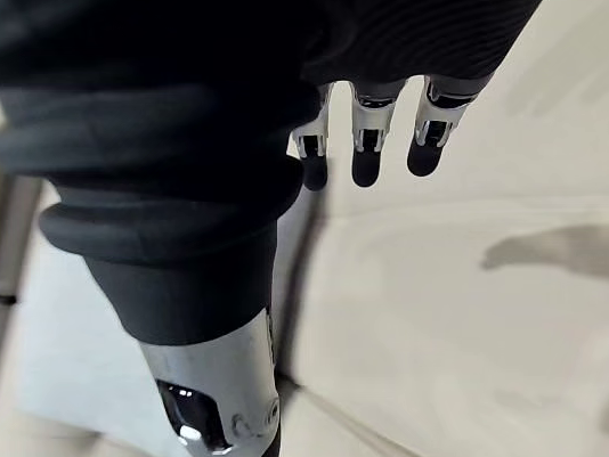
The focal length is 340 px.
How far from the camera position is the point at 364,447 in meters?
0.334

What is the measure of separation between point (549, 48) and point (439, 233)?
0.160 m

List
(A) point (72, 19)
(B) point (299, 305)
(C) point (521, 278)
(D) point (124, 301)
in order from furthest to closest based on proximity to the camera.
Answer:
1. (B) point (299, 305)
2. (C) point (521, 278)
3. (D) point (124, 301)
4. (A) point (72, 19)

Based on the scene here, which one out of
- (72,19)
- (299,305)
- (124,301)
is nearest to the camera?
(72,19)

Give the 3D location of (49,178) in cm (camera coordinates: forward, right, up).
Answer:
(5.4, -3.9, 0.8)

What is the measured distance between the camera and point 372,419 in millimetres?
332

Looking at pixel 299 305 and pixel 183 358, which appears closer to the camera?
pixel 183 358

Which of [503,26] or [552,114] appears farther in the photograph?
[552,114]

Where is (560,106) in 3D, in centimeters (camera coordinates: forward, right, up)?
(24.5, 18.3, 8.7)

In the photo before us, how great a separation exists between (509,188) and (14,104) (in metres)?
0.294

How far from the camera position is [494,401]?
0.237 m

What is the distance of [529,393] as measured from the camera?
0.218 meters

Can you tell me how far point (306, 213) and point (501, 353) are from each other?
0.326 metres

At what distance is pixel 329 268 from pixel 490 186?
22.7 centimetres

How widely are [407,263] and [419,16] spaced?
0.298m

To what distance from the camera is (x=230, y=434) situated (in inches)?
2.85

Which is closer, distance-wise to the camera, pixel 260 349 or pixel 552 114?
pixel 260 349

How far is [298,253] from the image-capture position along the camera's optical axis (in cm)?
51.0

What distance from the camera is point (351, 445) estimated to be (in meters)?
0.348

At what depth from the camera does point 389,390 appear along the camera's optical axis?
322 millimetres

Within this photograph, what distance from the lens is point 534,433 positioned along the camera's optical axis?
21.0 centimetres

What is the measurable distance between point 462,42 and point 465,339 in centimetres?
25.2

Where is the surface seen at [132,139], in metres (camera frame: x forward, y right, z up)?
(0.048, -0.023, 0.012)
